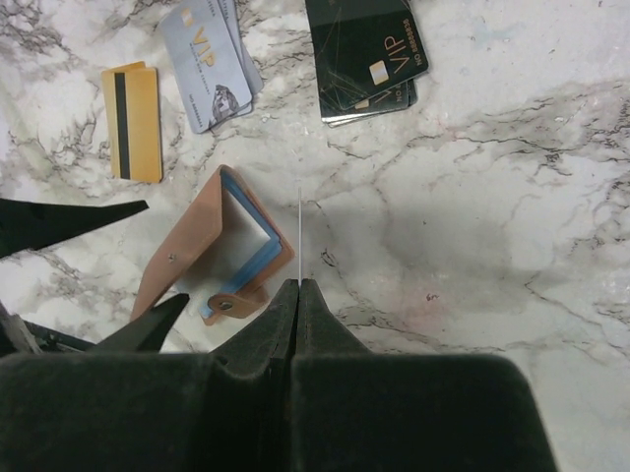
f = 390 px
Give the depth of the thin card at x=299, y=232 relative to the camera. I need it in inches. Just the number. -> 10.2
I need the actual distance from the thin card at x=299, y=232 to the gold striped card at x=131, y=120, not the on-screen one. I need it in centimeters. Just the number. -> 17.5
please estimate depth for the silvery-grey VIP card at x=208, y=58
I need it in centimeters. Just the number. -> 26.5
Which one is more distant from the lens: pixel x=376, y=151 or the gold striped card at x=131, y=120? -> gold striped card at x=131, y=120
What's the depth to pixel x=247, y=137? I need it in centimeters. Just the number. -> 26.7
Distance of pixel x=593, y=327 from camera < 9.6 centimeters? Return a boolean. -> False
